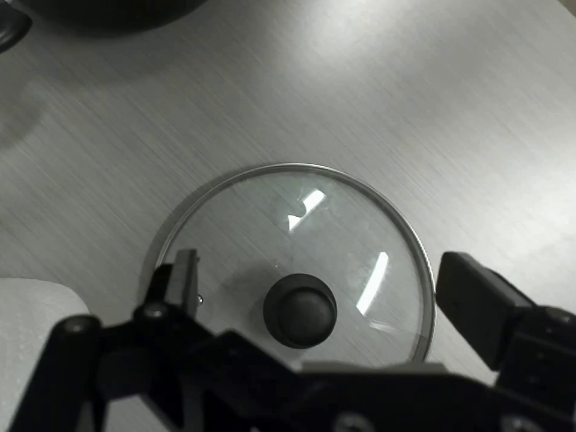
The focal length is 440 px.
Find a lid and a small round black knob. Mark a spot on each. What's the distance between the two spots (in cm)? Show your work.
Lid: at (316, 282), depth ≈ 34.9 cm
Small round black knob: at (300, 302), depth ≈ 33.1 cm
Difference in the image plane ≈ 2.0 cm
Depth difference = 34.9 − 33.1 = 1.8 cm
Total distance = √(difference in the image plane² + depth difference²) = √(2.0² + 1.8²) = 2.7 cm
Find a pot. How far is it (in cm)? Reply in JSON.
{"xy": [1, 24], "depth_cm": 28.5}
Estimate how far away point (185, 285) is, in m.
0.131
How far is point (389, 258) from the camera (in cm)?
39.2
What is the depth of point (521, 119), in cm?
40.1
